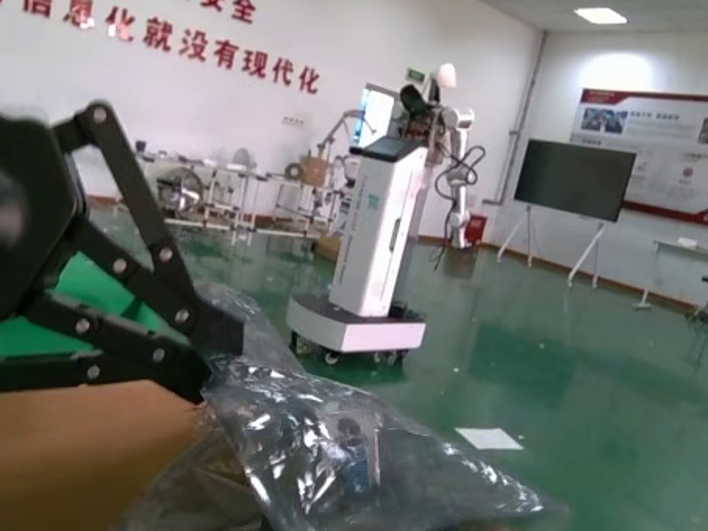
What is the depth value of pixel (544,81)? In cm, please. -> Approximately 791.2 cm.
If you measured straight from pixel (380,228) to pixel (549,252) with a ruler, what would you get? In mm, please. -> Approximately 5015 mm.
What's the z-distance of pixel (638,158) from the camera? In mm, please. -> Approximately 7062 mm.
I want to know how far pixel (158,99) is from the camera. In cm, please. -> Approximately 558.1 cm.
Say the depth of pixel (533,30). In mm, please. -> Approximately 7884 mm.
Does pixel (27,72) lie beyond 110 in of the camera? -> Yes.
